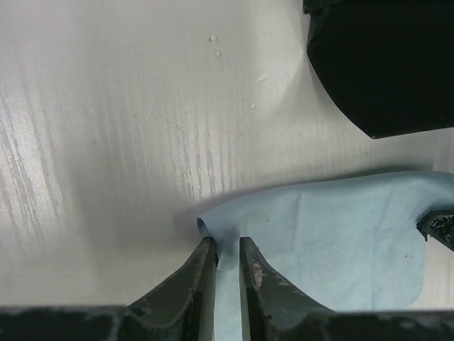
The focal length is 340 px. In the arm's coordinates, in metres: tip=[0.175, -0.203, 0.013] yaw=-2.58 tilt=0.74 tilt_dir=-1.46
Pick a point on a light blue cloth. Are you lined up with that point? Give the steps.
Light blue cloth: pixel (343, 238)
Where the gripper would land if it went straight down: (225, 244)
Gap right in the picture ≈ 0.066 m
Gap up in the picture ≈ -0.007 m
Picture right, in the arm's axes = (cos(yaw), sin(yaw)) = (cos(-2.58), sin(-2.58)) = (-0.846, -0.533)
Picture up, in the arm's axes = (-sin(yaw), cos(yaw)) = (0.533, -0.846)
Move = gap right × picture right + gap up × picture up = 0.066 × (-0.846, -0.533) + (-0.007) × (0.533, -0.846) = (-0.060, -0.029) m
Goal = tip + move = (0.175, -0.203) + (-0.060, -0.029) = (0.115, -0.232) m
Distance to move = √((-0.060)² + (-0.029)²) = 0.067 m
Lined up (within 0.02 m)? 0.067 ≥ 0.02, so no
